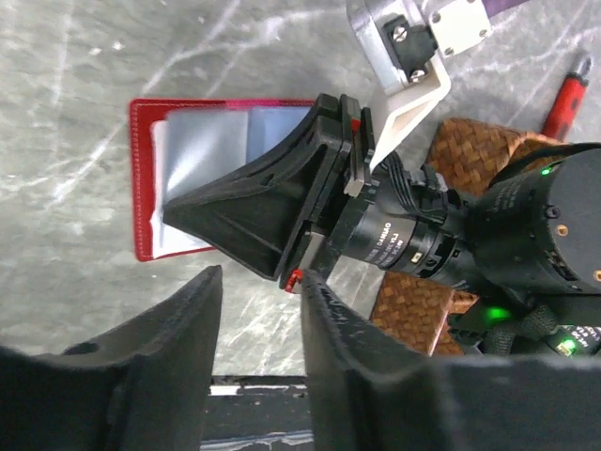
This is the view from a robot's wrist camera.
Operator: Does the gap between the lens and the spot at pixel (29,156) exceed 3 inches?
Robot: yes
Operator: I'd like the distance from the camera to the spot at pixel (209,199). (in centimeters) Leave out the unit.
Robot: 23.0
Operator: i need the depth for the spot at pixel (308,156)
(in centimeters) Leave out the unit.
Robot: 19.1
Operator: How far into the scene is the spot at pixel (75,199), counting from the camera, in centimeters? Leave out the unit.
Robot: 22.7
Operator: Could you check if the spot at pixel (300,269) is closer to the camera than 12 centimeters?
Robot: no
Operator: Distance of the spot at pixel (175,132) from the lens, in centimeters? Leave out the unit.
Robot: 24.5
